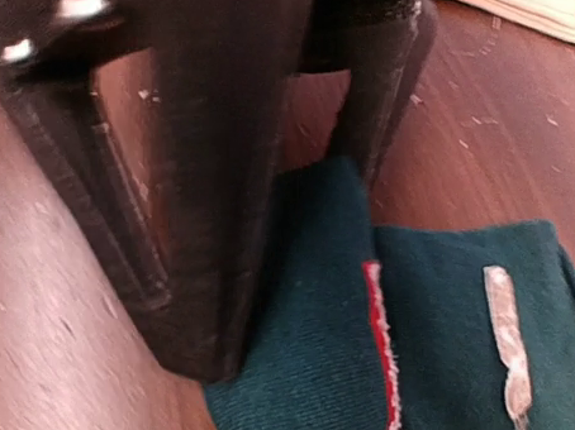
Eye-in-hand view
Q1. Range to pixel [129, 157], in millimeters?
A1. Approx. 125 millimeters

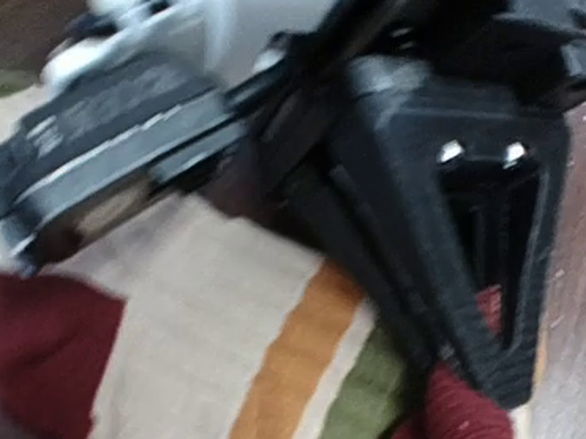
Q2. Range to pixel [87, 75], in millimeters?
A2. Approx. 96 millimeters

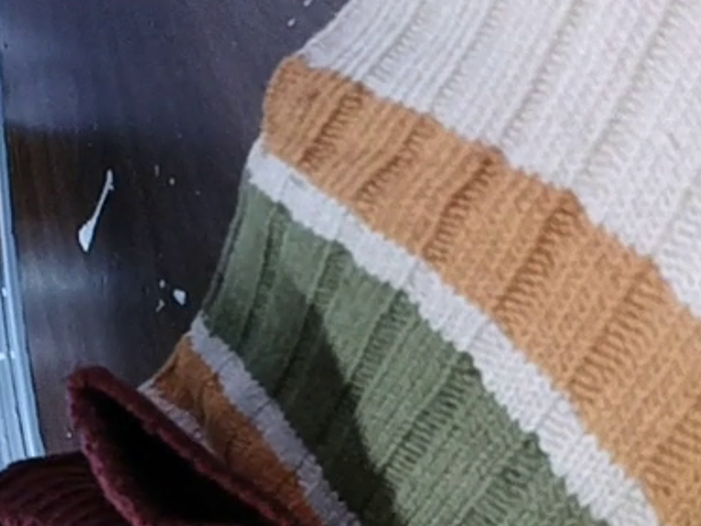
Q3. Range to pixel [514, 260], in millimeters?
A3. Approx. 69 millimeters

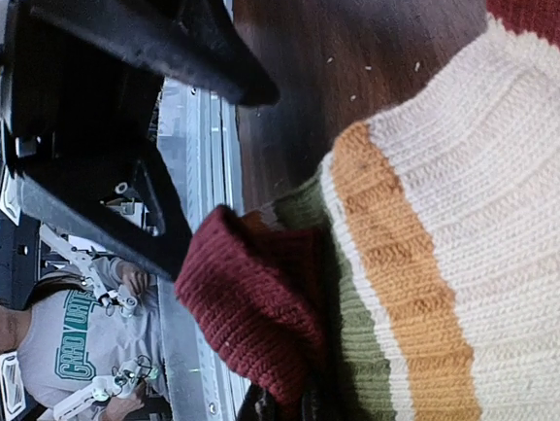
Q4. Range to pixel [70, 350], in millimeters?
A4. Approx. 848 millimeters

